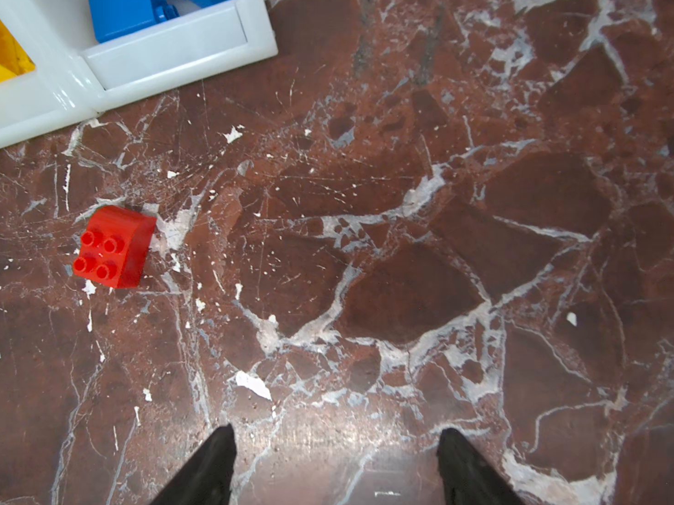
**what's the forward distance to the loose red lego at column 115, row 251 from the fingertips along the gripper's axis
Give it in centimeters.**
11.5 centimeters

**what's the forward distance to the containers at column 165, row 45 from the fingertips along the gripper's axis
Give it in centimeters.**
15.0 centimeters

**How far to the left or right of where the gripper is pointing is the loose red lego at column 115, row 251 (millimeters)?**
left by 133 millimeters

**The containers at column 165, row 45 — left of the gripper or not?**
yes

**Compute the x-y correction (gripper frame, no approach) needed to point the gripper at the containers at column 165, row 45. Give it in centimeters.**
left by 9.3 centimeters, up by 11.2 centimeters

